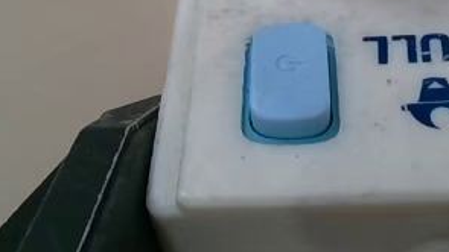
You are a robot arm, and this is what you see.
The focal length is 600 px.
Q1. Does the blue switch at (288, 73) surpass 30 millimeters in width?
A1. no

